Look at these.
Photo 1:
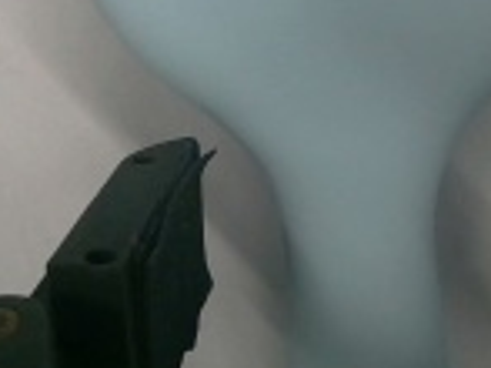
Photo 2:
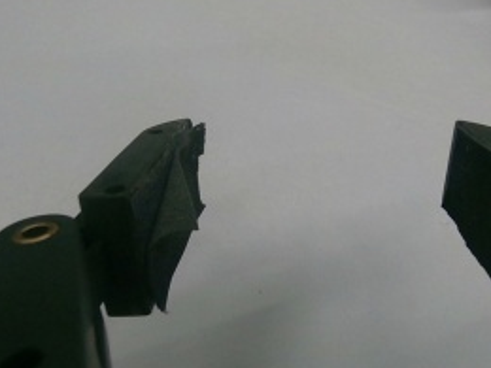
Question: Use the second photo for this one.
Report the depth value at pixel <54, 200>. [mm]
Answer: 153 mm

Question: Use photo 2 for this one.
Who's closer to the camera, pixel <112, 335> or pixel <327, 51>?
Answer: pixel <112, 335>

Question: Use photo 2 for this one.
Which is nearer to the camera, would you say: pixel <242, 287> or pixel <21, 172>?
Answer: pixel <242, 287>

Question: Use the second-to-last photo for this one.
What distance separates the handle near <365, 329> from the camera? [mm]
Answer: 89 mm

